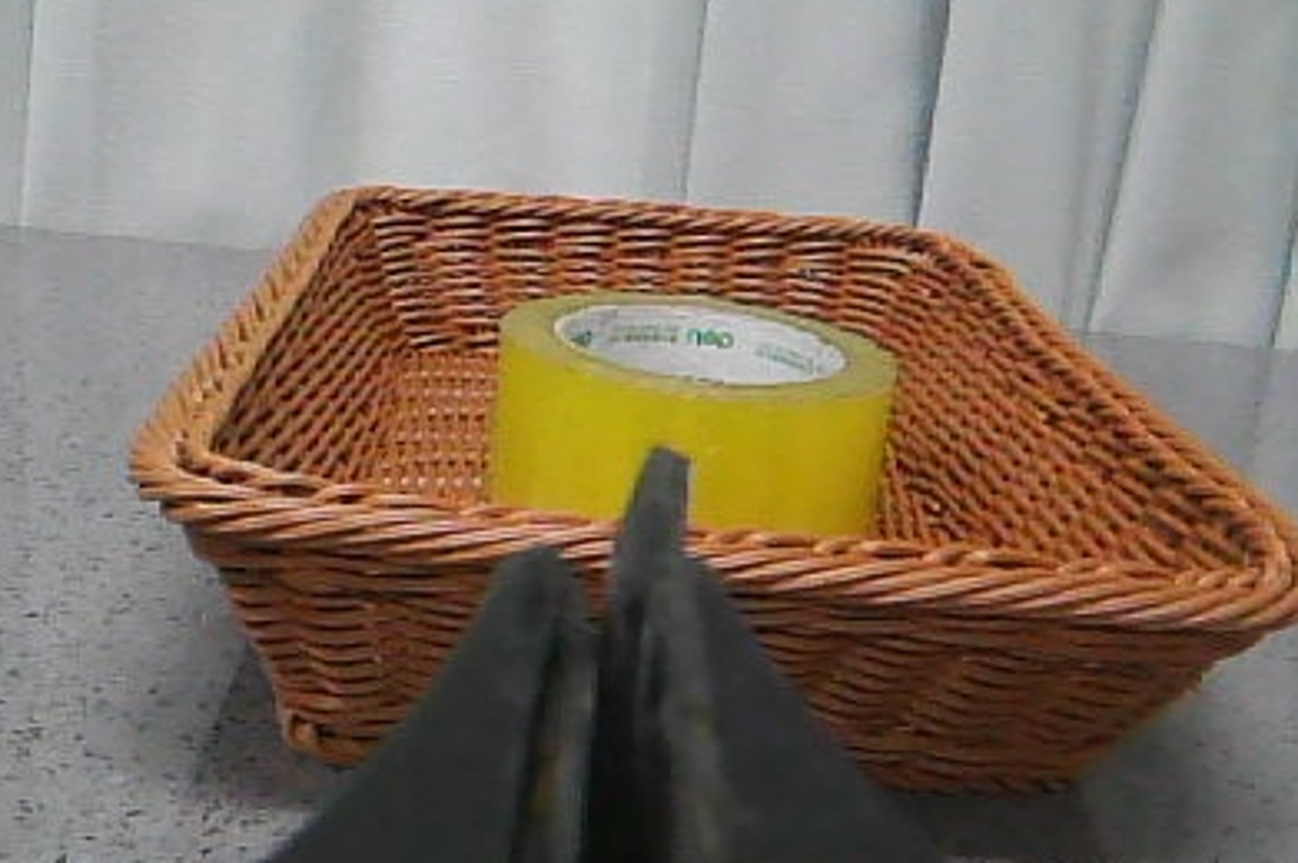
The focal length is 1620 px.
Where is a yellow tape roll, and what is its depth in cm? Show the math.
Pixel: (775, 399)
Opposite edges: (499, 394), (886, 427)
Size in pixels = sqrt((886 - 499)^2 + (427 - 394)^2) = 388 px
True size ≈ 10.3 cm
Depth = focal length * true size / size in pixels = 1620 * 10.3 / 388 = 43.0 cm
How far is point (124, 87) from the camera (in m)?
0.776
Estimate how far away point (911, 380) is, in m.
0.568
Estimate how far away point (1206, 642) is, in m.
0.312
